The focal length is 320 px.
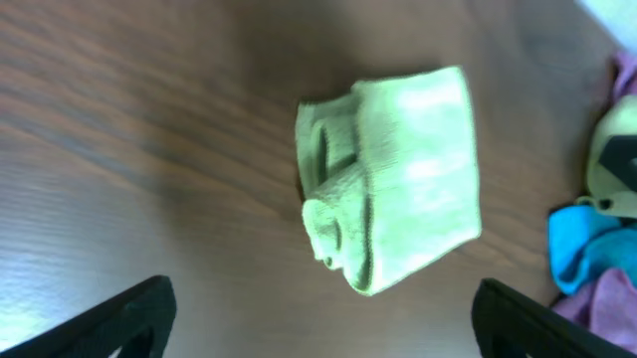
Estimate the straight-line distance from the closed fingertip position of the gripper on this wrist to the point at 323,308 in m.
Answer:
0.154

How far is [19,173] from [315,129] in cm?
16.0

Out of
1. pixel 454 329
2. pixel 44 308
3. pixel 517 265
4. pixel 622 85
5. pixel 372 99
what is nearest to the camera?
pixel 44 308

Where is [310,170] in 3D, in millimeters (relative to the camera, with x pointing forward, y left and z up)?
(224, 7, 6)

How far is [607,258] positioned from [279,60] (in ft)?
1.557

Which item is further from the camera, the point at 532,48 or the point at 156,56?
the point at 532,48

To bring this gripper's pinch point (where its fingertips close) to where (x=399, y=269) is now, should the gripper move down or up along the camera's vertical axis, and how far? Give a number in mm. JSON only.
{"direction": "down", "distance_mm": 26}

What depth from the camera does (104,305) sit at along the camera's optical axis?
73 mm

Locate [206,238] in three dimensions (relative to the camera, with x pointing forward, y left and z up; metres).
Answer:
(0.196, 0.069, -0.036)

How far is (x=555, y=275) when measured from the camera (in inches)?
14.90

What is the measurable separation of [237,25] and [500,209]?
11.96 inches

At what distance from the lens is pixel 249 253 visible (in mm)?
209

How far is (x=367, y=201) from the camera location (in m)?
0.207

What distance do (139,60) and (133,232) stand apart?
96 millimetres

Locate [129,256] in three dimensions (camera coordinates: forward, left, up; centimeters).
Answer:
(17.7, 10.5, -4.2)

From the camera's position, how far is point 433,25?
28.8 centimetres

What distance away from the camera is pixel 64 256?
16.3cm

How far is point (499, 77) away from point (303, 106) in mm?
232

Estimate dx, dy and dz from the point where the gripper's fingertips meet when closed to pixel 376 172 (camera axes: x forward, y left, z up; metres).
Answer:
(0.112, -0.037, 0.038)

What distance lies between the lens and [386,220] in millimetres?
208

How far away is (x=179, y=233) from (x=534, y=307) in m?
0.176

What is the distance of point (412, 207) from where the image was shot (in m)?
0.217

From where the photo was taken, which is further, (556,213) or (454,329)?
(556,213)

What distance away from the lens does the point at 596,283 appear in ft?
1.284

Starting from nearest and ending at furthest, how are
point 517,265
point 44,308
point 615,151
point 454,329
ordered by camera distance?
point 44,308, point 454,329, point 517,265, point 615,151

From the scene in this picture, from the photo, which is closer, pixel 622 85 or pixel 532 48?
pixel 532 48

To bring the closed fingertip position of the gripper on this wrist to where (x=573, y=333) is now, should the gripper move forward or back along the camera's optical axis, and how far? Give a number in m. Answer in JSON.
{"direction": "back", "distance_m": 0.033}
